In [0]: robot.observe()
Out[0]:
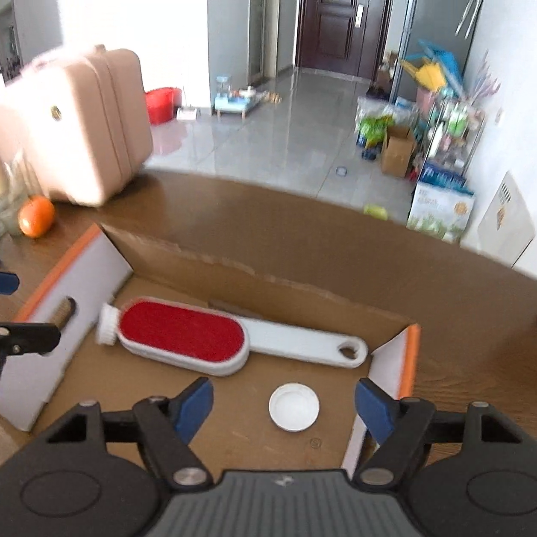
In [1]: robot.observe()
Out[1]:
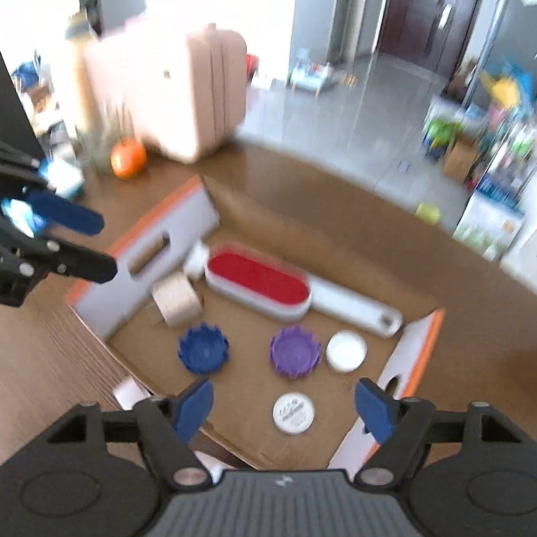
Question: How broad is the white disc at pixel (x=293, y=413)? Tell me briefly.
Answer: Width-wise, the white disc at pixel (x=293, y=413) comes in at 4.3 cm.

